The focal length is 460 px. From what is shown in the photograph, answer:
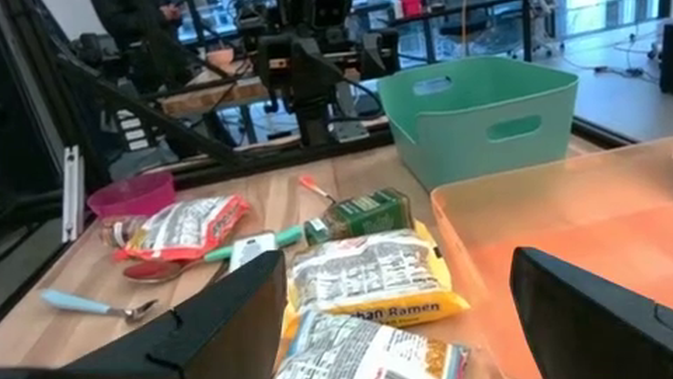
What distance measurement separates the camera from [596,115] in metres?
3.208

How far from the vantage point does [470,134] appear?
44.7 cm

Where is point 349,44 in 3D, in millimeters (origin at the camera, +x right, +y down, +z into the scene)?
(18, -187, 594)

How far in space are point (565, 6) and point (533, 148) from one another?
4.608 metres

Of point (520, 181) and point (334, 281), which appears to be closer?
point (334, 281)

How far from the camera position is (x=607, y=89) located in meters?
3.670

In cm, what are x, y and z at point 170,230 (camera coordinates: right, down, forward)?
(-18.7, 4.7, 52.9)

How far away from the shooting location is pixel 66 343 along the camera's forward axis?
1.416 ft

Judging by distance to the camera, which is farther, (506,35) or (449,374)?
(506,35)

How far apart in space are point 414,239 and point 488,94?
36.1 centimetres

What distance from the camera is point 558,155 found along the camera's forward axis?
47.3 cm

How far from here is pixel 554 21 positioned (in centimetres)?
429.6

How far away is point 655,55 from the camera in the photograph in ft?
12.385

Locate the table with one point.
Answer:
[73,264]

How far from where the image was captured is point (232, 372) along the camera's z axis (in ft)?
0.247

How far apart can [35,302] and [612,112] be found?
11.736ft

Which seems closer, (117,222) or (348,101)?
(117,222)

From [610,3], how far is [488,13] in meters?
1.195
